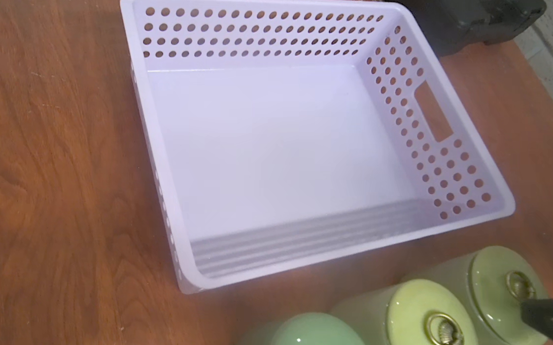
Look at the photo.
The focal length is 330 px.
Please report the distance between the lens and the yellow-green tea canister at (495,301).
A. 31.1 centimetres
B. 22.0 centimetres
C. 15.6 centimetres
A.
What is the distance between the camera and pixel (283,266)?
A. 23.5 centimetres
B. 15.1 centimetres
A.
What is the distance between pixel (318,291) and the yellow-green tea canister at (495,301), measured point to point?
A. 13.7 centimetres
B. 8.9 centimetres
A.
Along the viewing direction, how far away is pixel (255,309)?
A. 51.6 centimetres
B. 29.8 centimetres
B.
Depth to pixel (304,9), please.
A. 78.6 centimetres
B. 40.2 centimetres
B.
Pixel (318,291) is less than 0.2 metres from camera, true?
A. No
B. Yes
A.
